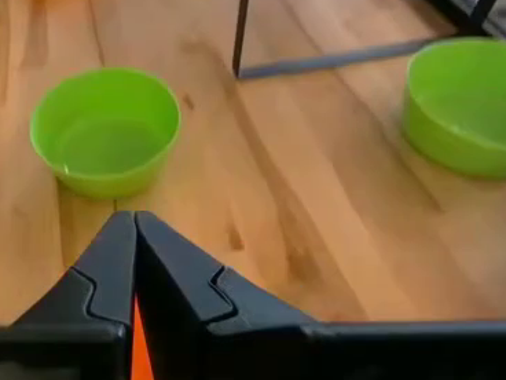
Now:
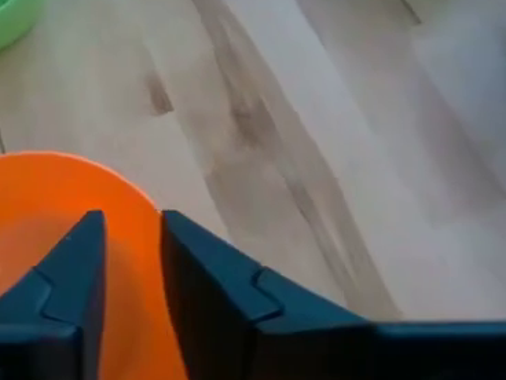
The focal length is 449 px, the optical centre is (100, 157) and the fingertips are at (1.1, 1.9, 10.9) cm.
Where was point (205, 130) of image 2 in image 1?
[266, 266]
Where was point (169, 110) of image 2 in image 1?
[242, 249]
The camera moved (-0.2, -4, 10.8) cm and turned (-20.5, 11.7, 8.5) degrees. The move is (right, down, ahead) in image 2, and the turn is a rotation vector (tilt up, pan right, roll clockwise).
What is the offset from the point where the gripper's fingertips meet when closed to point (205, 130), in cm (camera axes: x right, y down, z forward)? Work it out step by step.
Match in image 1: (266, 266)
Lens distortion: small
With the camera's turn undone = (266, 266) rotated by (20.5, -11.7, -8.5) degrees = (167, 84)
Disparity in y = 84 - 130 = -46 px
Pixels from centre = 84 - 157 = -73 px
Depth = (focal length * move down - pixels from centre * move ahead) / disparity = (449 * (-4) - (-73) * 10.8) / (-46) = (-1796 - (-788.4)) / (-46) = -1007.6 / (-46) = 21.9 cm
Right of the camera = (x - centre x) * depth / focal length = (205 - 100) * 21.9 / 449 = 5.1 cm
Down from the camera = (y - centre y) * depth / focal length = (130 - 157) * 21.9 / 449 = -1.3 cm
From the fingertips = (right, down, depth) - fingertips = (5.1, -1.3, 21.9) - (1.1, 1.9, 10.9) = (4.0, -3.2, 11.0) cm
Would closing now pinch that exact spot? no
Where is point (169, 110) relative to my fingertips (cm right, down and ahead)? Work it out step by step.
Match in image 1: (242, 249)
Lens distortion: small
With the camera's turn undone = (242, 249) rotated by (20.5, -11.7, -8.5) degrees = (145, 72)
Disparity in y = 72 - 110 = -38 px
Pixels from centre = 72 - 157 = -85 px
Depth = (focal length * move down - pixels from centre * move ahead) / disparity = (449 * (-4) - (-85) * 10.8) / (-38) = (-1796 - (-918)) / (-38) = -878 / (-38) = 23.1 cm
Right of the camera = (x - centre x) * depth / focal length = (169 - 100) * 23.1 / 449 = 3.5 cm
Down from the camera = (y - centre y) * depth / focal length = (110 - 157) * 23.1 / 449 = -2.4 cm
From the fingertips = (right, down, depth) - fingertips = (3.5, -2.4, 23.1) - (1.1, 1.9, 10.9) = (2.4, -4.3, 12.2) cm
Would closing now pinch that exact spot? no
